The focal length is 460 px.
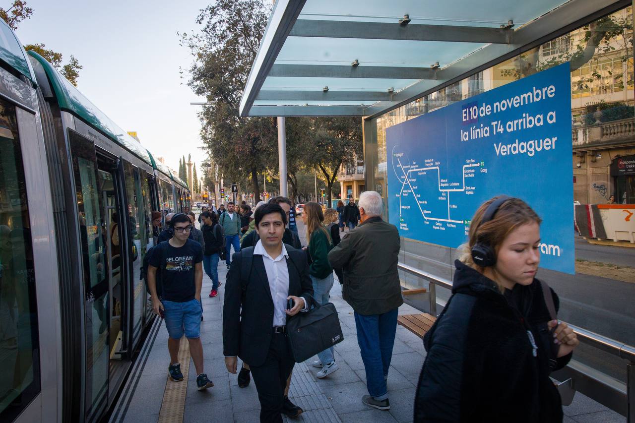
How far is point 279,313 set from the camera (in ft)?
10.5

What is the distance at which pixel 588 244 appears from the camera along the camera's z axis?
4.05 metres

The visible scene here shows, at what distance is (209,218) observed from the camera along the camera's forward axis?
28.7 ft

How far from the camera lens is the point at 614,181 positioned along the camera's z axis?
361 cm

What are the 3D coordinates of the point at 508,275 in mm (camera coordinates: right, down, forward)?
(697, 235, 1661)

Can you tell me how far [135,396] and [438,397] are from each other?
157 inches

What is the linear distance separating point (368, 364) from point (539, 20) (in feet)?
12.2

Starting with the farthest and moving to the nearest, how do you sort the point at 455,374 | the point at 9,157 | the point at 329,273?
the point at 329,273
the point at 9,157
the point at 455,374

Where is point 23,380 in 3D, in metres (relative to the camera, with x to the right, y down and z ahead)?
(-1.55, 0.89, 2.41)

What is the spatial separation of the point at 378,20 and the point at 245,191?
58835 mm

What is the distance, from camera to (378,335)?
4172 millimetres

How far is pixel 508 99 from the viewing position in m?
4.76

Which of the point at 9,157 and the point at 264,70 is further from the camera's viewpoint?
the point at 264,70

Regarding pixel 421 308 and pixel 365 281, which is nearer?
pixel 365 281

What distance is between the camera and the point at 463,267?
161cm

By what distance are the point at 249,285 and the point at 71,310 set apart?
1.15 m

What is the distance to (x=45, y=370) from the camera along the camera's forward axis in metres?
2.60

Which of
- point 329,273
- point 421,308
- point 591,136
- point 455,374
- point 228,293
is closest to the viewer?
point 455,374

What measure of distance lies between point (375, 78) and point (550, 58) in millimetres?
2535

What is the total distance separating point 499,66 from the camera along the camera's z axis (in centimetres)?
507

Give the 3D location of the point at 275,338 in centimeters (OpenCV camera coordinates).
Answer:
(-29, 88, 316)

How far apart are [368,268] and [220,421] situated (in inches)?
73.3
